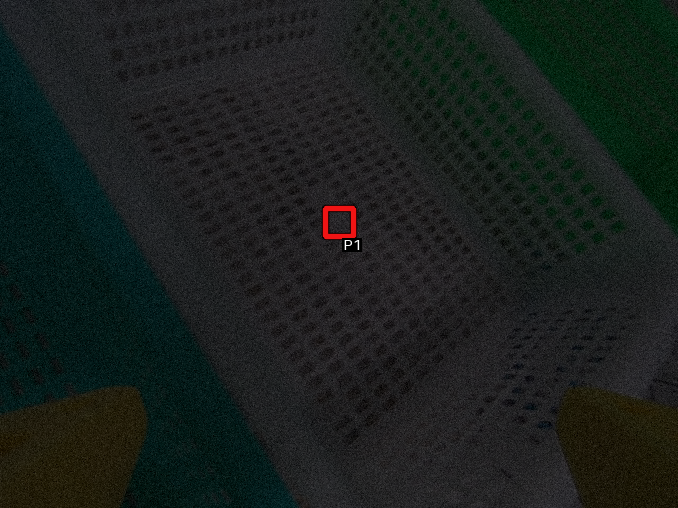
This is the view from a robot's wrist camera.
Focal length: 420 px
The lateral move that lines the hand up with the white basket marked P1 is 0.3 inches to the left.
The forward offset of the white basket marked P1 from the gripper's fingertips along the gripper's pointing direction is 8.1 inches.
